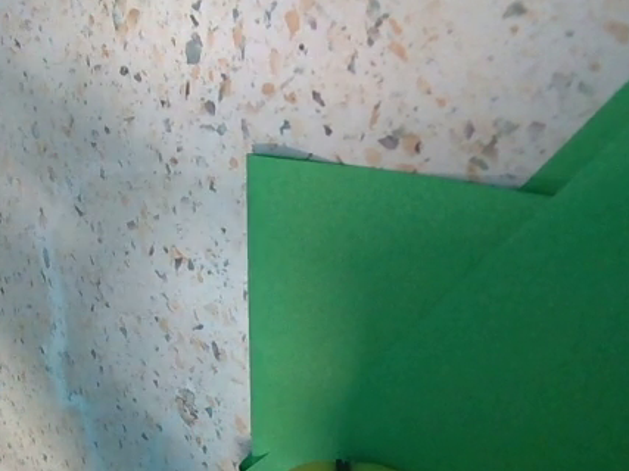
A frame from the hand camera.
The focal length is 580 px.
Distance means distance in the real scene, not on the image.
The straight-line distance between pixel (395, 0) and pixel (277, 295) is 5 centimetres.
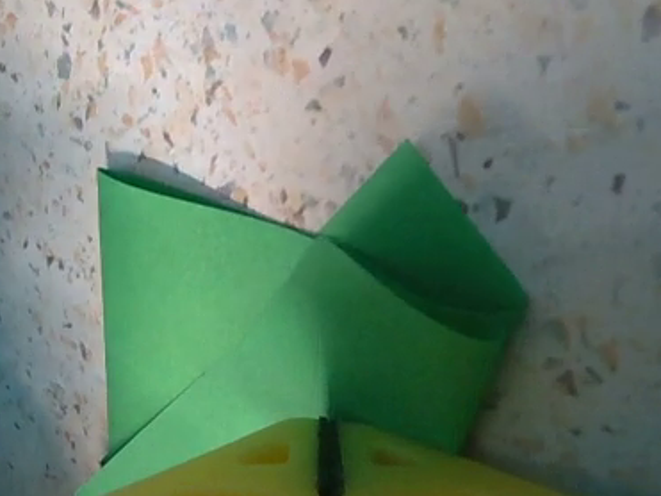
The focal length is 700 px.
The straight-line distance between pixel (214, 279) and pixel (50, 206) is 5 centimetres.
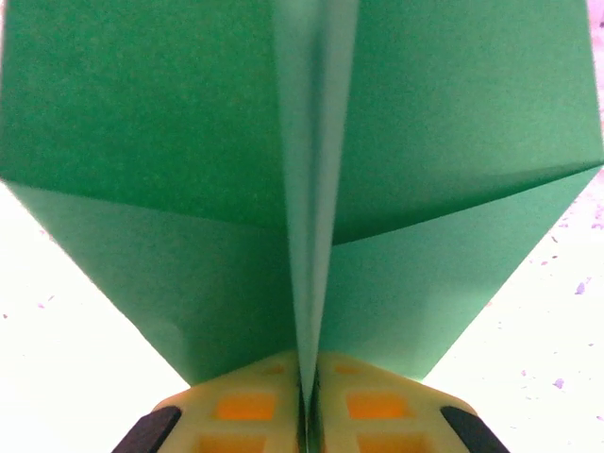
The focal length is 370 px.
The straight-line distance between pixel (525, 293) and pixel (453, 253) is 4 centimetres.
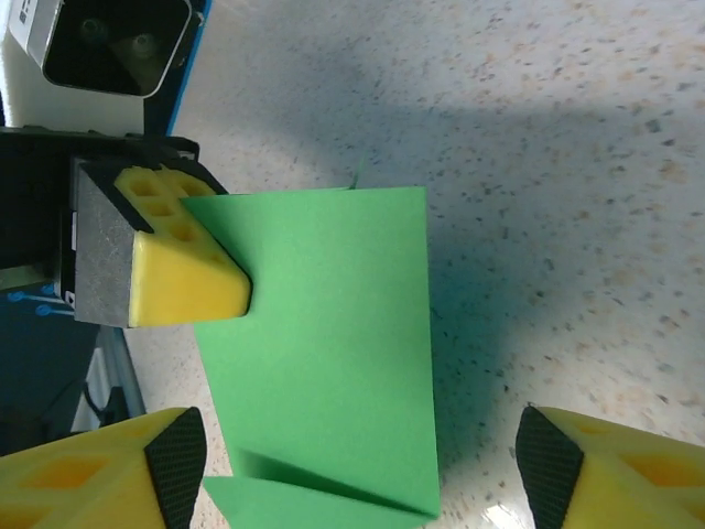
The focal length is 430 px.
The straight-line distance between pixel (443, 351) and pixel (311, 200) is 9 centimetres.
